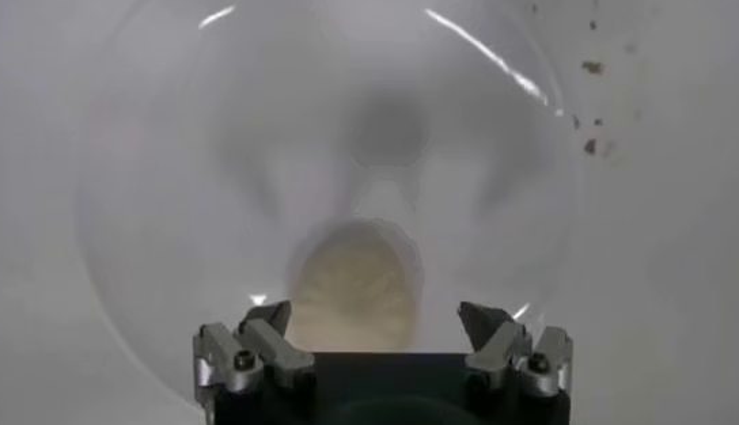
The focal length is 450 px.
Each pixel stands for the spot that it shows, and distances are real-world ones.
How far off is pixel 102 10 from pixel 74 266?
0.551ft

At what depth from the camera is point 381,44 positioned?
0.29 metres

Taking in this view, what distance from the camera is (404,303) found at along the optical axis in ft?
0.98

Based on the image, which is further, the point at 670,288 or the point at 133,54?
the point at 670,288

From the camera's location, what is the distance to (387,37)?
291mm

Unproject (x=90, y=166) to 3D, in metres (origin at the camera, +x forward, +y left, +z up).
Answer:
(0.272, 0.176, 0.029)

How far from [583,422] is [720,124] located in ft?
0.76

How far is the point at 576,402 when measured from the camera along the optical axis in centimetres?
31.3

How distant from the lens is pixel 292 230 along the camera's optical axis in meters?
0.29

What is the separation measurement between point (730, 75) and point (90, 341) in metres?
0.47

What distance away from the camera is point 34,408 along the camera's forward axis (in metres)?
0.28

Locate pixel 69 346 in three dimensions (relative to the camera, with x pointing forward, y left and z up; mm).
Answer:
(280, 193, -87)

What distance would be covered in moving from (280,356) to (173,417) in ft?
0.61

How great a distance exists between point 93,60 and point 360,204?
198mm

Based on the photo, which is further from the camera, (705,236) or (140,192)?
(705,236)

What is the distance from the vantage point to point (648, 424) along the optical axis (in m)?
0.32

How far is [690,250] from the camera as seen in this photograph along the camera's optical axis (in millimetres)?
319

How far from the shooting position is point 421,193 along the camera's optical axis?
0.986 feet

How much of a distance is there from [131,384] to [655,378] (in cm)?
35.7

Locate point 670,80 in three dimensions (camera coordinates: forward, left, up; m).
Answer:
(0.315, -0.211, 0.093)
